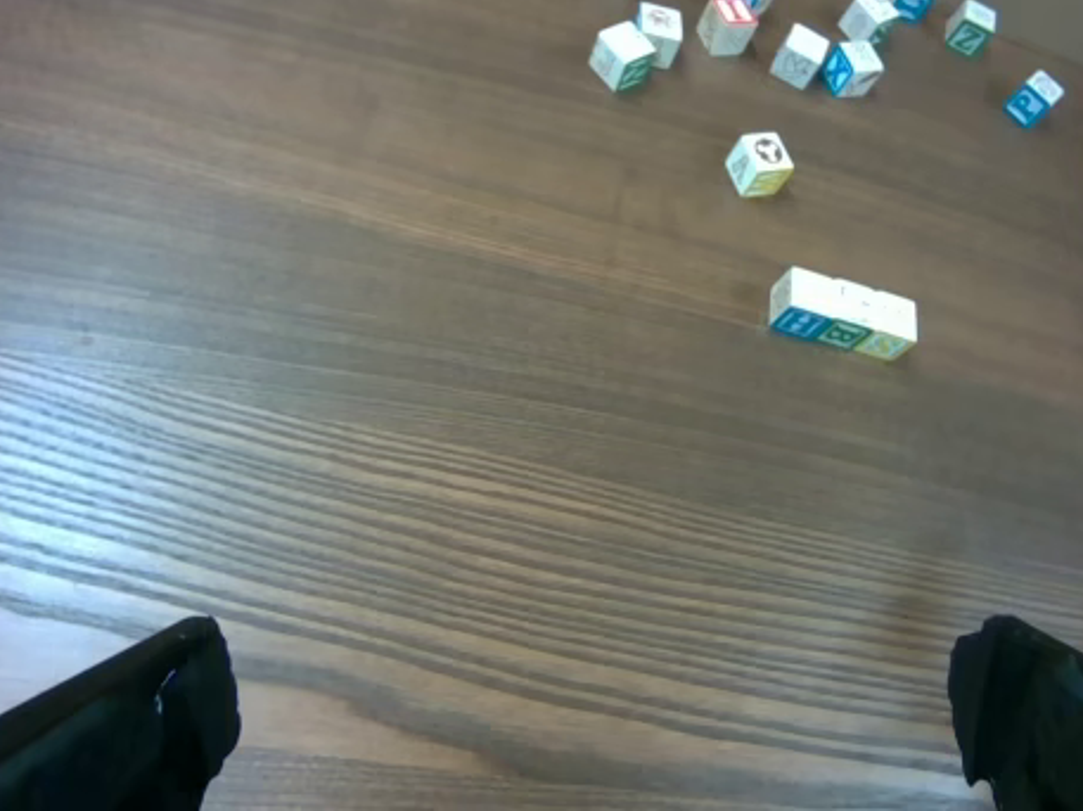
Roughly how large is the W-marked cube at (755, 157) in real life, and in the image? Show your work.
True size: about 4.3 cm
Edge pixels: (744, 135), (773, 192)
Apparent size = sqrt((773 - 744)^2 + (192 - 135)^2) = 64 px
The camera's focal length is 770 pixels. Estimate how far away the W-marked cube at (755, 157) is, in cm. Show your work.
Depth = focal length * true size / apparent size = 770 * 4.3 / 64 = 51.7 cm
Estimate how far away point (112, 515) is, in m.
0.35
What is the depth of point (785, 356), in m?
0.49
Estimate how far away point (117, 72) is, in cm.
43.8
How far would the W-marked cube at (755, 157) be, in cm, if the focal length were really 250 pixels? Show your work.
Depth = focal length * true size / apparent size = 250 * 4.3 / 64 = 16.8 cm
